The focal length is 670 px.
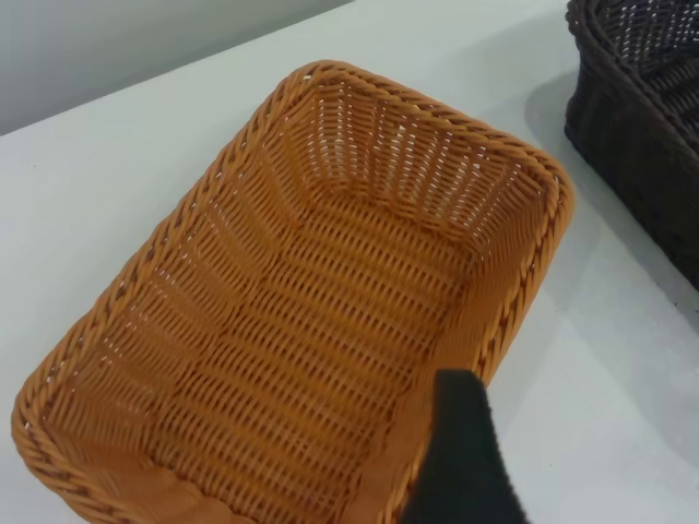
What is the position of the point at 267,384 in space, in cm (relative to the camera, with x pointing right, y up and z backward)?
(-5.8, -7.3, -43.0)

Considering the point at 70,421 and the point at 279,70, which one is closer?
the point at 70,421

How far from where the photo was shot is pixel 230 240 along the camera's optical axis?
0.431m

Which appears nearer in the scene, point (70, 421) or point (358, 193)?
point (70, 421)

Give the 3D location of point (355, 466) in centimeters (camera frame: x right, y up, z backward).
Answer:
(-0.1, -11.9, -40.6)

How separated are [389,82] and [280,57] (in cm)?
16.4

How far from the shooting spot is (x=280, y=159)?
445 mm

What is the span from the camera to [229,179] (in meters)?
0.409

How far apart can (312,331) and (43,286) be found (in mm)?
192

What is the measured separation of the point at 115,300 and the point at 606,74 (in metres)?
0.330

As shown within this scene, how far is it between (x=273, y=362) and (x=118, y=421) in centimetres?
9.9

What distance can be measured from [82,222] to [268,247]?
0.467 feet

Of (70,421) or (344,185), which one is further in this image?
(344,185)

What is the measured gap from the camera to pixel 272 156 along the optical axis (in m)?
0.436

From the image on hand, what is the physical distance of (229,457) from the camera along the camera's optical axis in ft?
1.333

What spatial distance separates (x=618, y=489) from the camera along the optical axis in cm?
41.6

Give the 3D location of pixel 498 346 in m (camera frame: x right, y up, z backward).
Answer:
(0.073, -0.039, -0.348)

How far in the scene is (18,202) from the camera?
496 mm

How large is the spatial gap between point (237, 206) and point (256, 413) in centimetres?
13.0

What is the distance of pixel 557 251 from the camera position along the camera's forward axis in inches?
19.00

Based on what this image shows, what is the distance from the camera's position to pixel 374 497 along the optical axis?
0.355m
